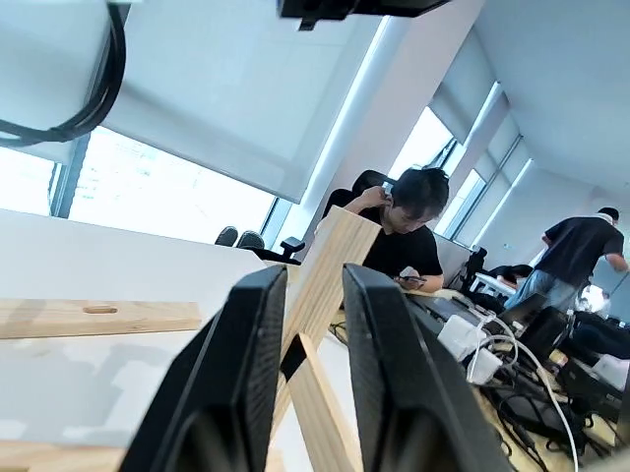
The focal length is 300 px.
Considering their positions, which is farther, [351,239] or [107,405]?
[107,405]

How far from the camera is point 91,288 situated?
1.231 feet

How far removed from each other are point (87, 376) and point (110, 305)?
0.085 meters

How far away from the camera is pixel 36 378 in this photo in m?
0.247

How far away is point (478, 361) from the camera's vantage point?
58.9 cm

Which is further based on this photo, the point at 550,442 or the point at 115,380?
the point at 550,442

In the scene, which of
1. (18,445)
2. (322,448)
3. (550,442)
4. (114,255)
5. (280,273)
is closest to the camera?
(280,273)

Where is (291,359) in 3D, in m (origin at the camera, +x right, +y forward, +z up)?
(-0.015, 0.202, -0.072)

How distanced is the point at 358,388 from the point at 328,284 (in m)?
0.134

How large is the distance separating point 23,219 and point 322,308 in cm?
49.4

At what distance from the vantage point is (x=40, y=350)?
271 mm

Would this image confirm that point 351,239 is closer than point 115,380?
Yes

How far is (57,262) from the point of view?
389 millimetres

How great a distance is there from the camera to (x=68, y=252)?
1.366ft

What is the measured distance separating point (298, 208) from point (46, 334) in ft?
5.549

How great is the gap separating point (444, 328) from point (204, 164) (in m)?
1.435

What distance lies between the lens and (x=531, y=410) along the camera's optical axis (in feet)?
1.944

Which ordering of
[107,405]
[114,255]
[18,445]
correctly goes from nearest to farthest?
[18,445]
[107,405]
[114,255]

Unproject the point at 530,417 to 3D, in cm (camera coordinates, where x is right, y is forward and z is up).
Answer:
(41.2, 56.8, -31.3)

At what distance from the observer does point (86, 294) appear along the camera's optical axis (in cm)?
36.3

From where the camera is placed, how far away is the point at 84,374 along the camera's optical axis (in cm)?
27.1

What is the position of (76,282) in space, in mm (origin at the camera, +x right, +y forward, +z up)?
(-296, 372, -37)

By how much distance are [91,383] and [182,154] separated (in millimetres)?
1479
